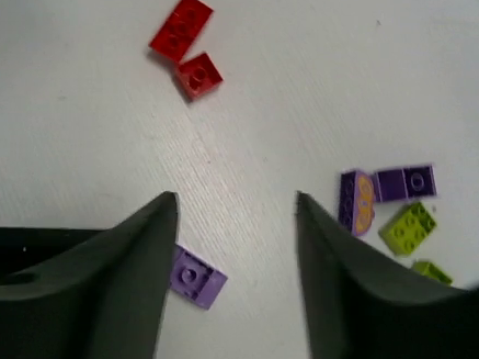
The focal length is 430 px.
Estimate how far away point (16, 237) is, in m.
0.23
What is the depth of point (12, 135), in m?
0.36
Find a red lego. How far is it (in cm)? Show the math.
Location: (173, 38)
Opposite edges: (167, 19), (195, 38)
Apparent span = √((195 - 167)² + (38 - 19)²) = 34 px
True span ≈ 3.0 cm
Distance = focal length × true span / apparent span = 430 × 3.0 / 34 = 37.9 cm
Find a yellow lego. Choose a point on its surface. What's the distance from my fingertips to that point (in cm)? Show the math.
Where the fingertips would meet: pixel (235, 202), depth ≈ 14.9 cm
Yellow lego: pixel (412, 224), depth ≈ 41.4 cm
Ahead = object depth - fingertip depth = 41.4 - 14.9 = 26.5 cm
Right of the fingertips ≈ 16.0 cm
Down from the fingertips ≈ 5.1 cm
Straight-line distance = √(ahead² + right² + down²) = √(26.5² + 16.0² + 5.1²) = 31.4 cm
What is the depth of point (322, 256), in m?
0.09
